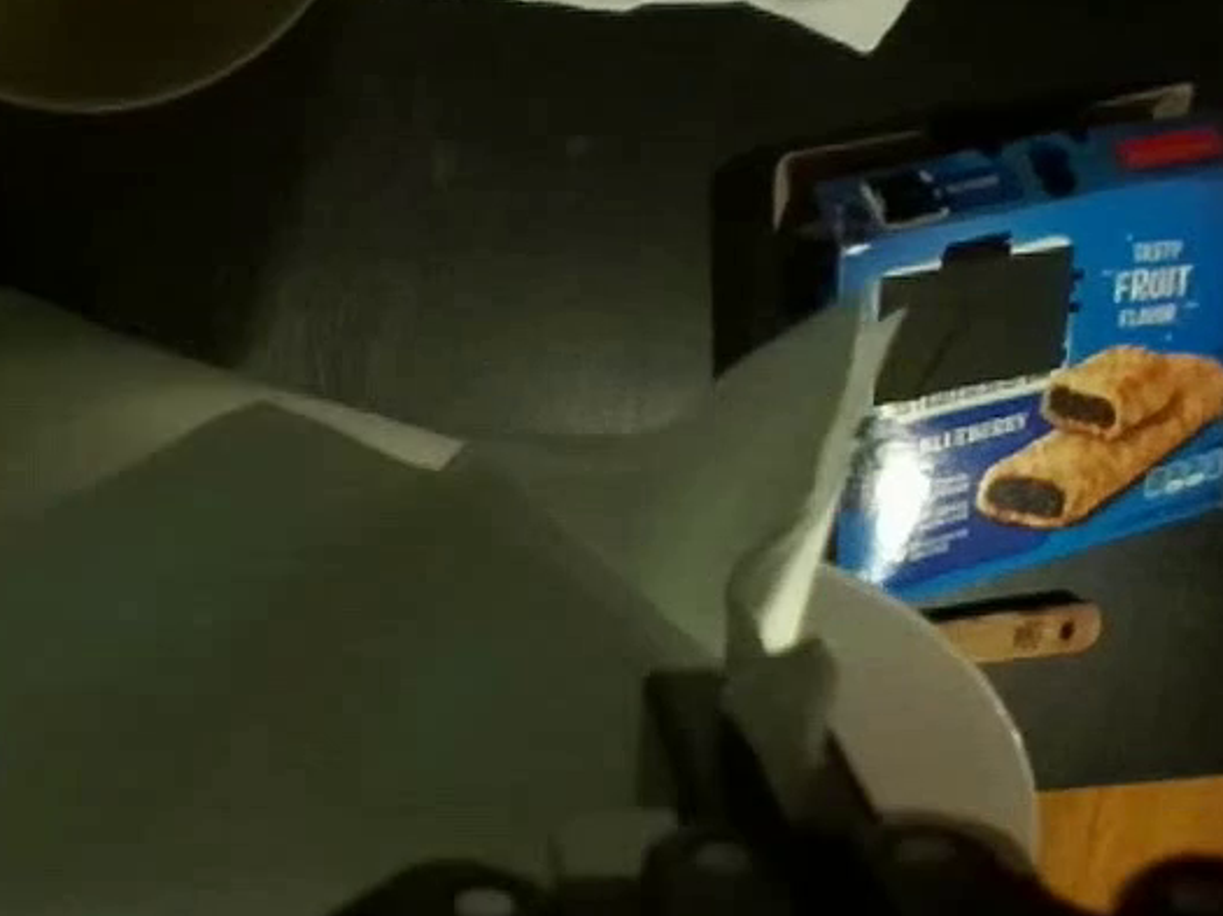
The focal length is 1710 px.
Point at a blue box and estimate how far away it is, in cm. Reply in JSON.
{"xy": [1054, 252], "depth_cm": 63.5}
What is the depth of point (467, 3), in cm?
54.2
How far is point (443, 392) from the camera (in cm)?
58.8
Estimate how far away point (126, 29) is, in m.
0.45
